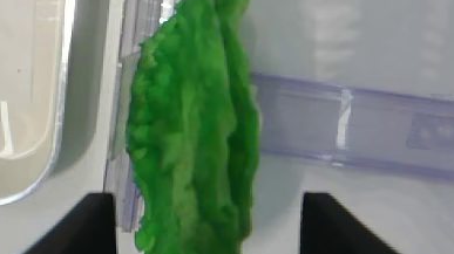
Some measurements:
Measured sideways from the fingers, the position of the bright green lettuce at (187, 191) is 0.005 meters left.
Depth-wise, along the approach, the bright green lettuce at (187, 191) lies in front of the fingers by 0.038 meters.
